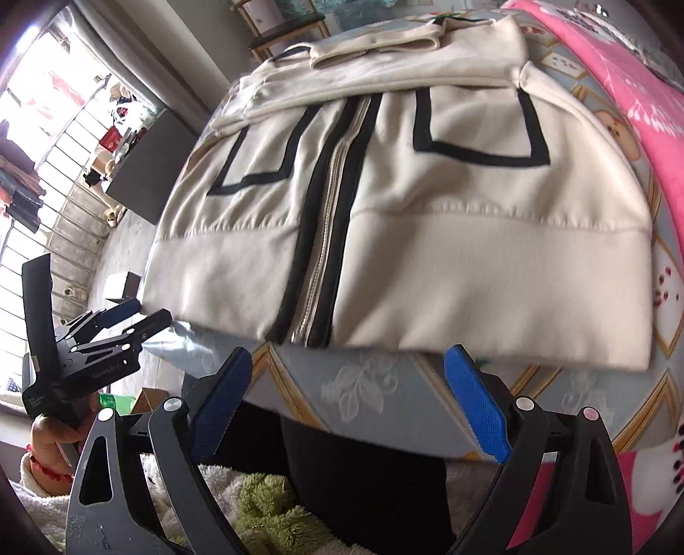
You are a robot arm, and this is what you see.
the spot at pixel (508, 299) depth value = 122 mm
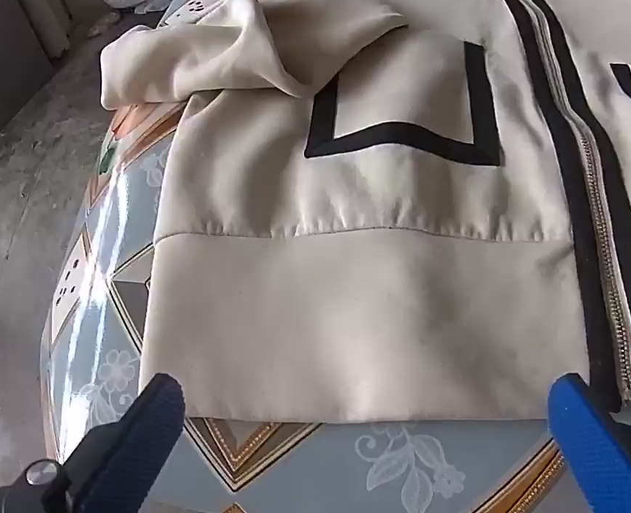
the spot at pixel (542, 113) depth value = 234 mm
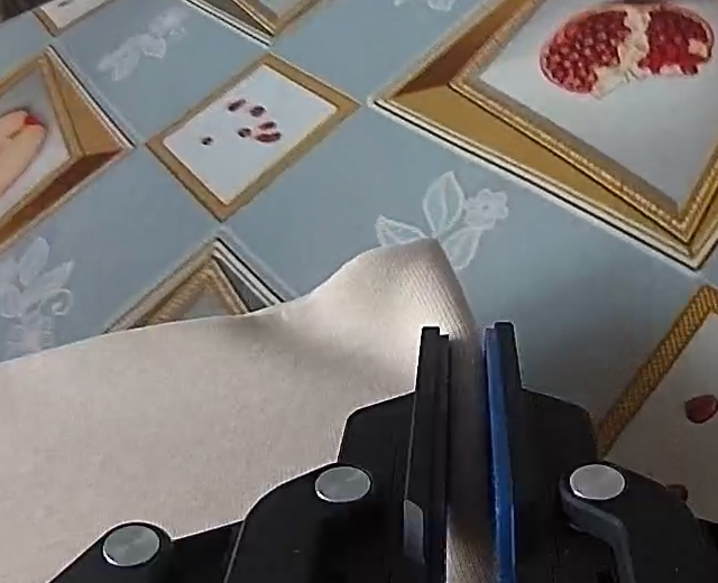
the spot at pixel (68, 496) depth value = 151 mm
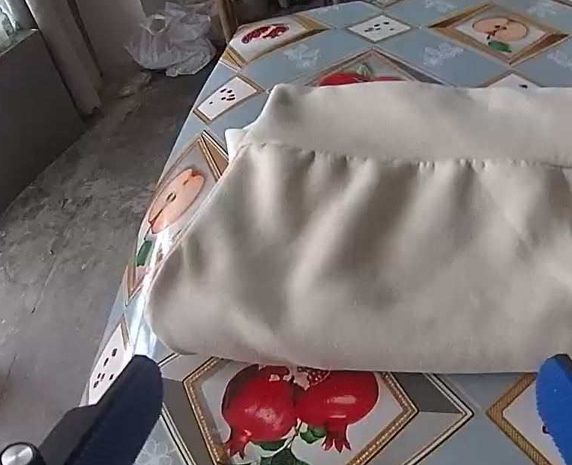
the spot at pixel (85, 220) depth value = 1151 mm
